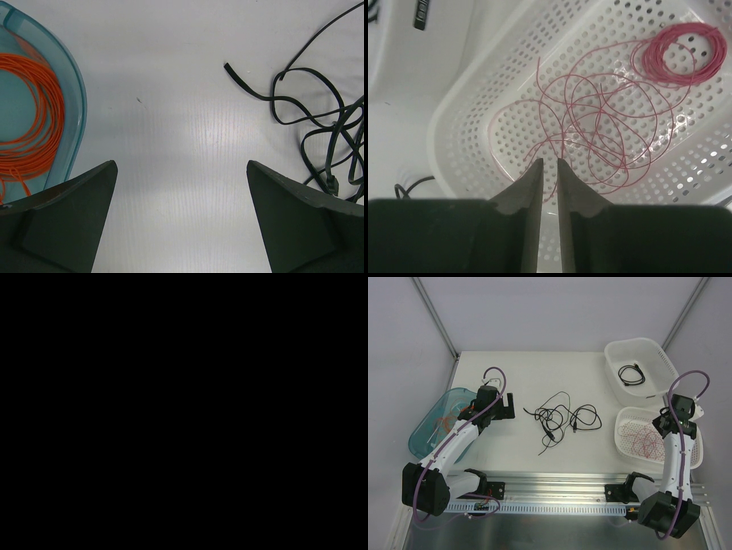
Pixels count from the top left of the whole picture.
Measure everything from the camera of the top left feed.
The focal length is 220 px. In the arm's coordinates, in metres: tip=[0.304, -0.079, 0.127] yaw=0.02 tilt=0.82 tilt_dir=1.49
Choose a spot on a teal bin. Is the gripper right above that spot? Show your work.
Teal bin: at (77, 114)
Where the gripper would land: (172, 147)
Offset right in the image ~ -0.077 m
Offset up in the image ~ 0.036 m
Image right, in the arm's axes = (cos(yaw), sin(yaw)) = (cos(0.02), sin(0.02)) = (1.000, 0.020)
Image up, in the arm's axes = (-sin(yaw), cos(yaw)) = (-0.020, 1.000)
Move = offset right * image right + offset up * image up = -0.077 * (1.000, 0.020) + 0.036 * (-0.020, 1.000) = (-0.078, 0.034) m
New position = tip + move = (0.304, -0.079) + (-0.078, 0.034) = (0.226, -0.045) m
Distance to move = sqrt((-0.078)**2 + 0.034**2) = 0.085 m
Lined up (within 0.02 m)? 0.085 >= 0.02, so no
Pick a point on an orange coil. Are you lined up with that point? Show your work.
Orange coil: at (51, 114)
Where the gripper would land: (172, 147)
Offset right in the image ~ -0.131 m
Offset up in the image ~ 0.040 m
Image right, in the arm's axes = (cos(yaw), sin(yaw)) = (cos(0.02), sin(0.02)) = (1.000, 0.020)
Image up, in the arm's axes = (-sin(yaw), cos(yaw)) = (-0.020, 1.000)
Move = offset right * image right + offset up * image up = -0.131 * (1.000, 0.020) + 0.040 * (-0.020, 1.000) = (-0.132, 0.037) m
New position = tip + move = (0.304, -0.079) + (-0.132, 0.037) = (0.172, -0.042) m
Distance to move = sqrt((-0.132)**2 + 0.037**2) = 0.137 m
Lined up (within 0.02 m)? 0.137 >= 0.02, so no
